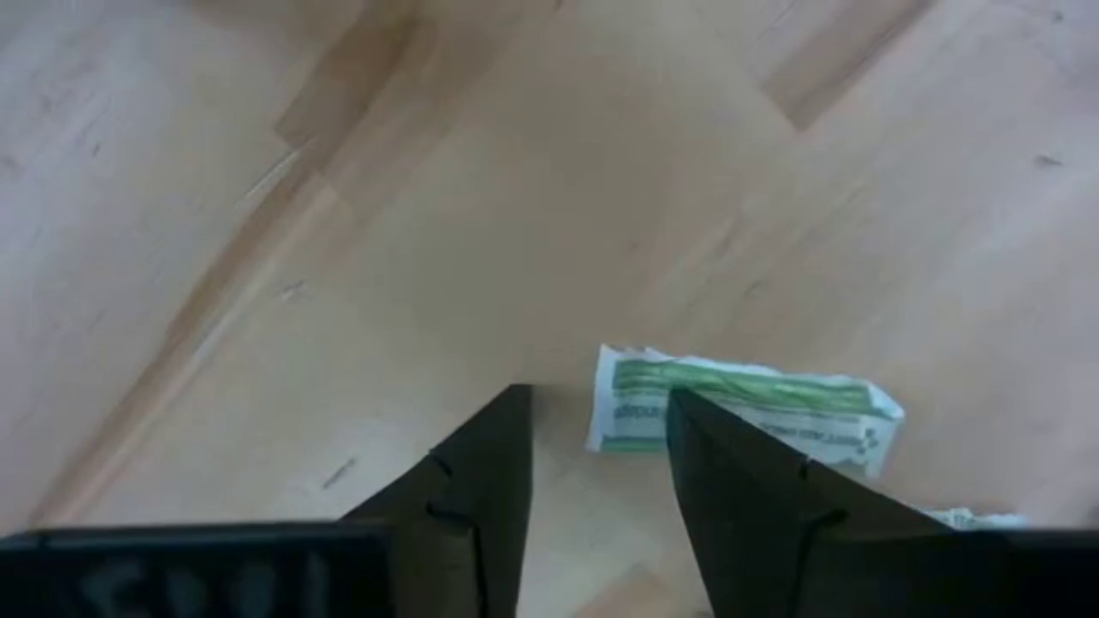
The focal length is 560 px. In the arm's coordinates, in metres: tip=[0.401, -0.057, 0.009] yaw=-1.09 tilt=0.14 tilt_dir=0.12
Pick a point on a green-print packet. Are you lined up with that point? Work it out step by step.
Green-print packet: pixel (830, 414)
Where the gripper would land: (605, 411)
Gap right in the picture: about 0.044 m
Gap up in the picture: about 0.000 m
Picture right, in the arm's axes = (cos(yaw), sin(yaw)) = (cos(-1.09), sin(-1.09)) = (0.462, -0.887)
Picture up, in the arm's axes = (-sin(yaw), cos(yaw)) = (0.887, 0.462)
Move = gap right * picture right + gap up * picture up = 0.044 * (0.462, -0.887) + 0.000 * (0.887, 0.462) = (0.020, -0.039) m
New position = tip + move = (0.401, -0.057) + (0.020, -0.039) = (0.421, -0.096) m
Length of the move = sqrt(0.020^2 + (-0.039)^2) = 0.044 m
Lined up (within 0.02 m)? 0.044 >= 0.02, so no
